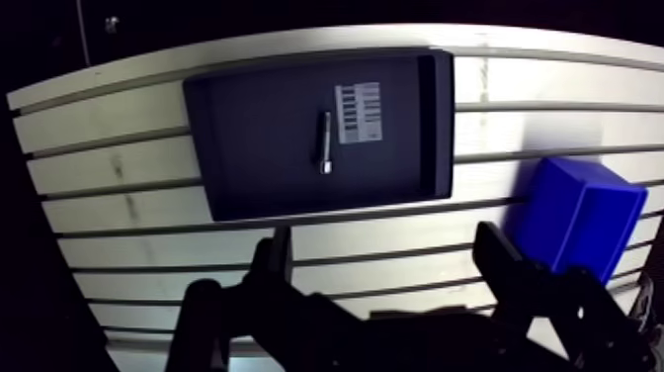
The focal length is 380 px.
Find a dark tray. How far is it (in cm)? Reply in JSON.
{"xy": [248, 168], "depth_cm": 32.7}
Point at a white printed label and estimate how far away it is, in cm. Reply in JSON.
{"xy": [359, 112], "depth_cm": 30.7}
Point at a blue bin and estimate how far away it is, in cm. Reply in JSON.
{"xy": [583, 222], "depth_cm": 36.0}
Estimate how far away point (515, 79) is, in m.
0.299
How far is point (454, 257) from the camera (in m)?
0.383
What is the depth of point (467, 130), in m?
0.320
